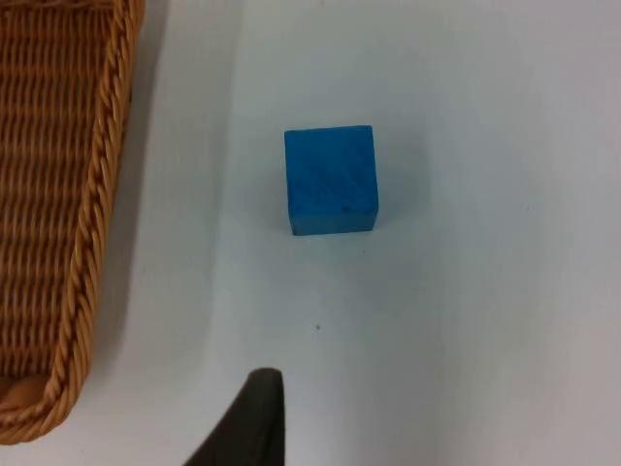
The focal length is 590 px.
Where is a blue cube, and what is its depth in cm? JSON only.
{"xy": [330, 179], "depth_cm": 32.1}
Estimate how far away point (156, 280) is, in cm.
36.4
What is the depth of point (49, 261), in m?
0.355
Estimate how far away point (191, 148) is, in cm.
38.4
